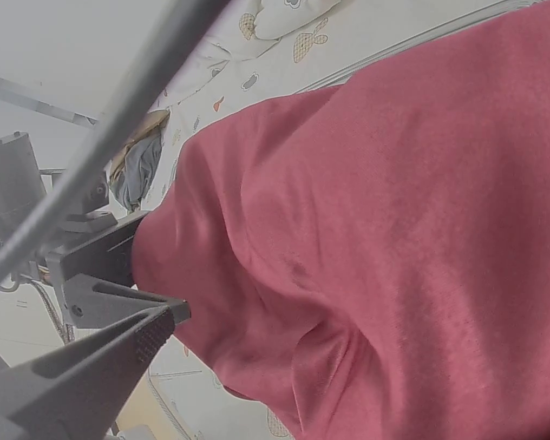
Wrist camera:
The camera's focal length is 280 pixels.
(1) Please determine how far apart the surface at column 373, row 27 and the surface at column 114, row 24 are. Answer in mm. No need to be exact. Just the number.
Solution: 1539
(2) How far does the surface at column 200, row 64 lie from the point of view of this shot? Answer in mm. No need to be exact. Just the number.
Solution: 692
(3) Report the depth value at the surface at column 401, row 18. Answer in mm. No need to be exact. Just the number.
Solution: 249
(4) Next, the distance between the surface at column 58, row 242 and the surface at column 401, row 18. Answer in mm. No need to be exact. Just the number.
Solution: 396
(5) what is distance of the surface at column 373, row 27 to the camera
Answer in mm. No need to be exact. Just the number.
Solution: 283
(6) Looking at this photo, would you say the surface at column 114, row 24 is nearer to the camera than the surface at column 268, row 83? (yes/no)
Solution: no
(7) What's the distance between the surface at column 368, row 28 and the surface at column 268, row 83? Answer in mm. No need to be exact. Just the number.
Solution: 215
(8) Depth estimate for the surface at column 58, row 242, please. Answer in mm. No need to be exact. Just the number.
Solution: 180
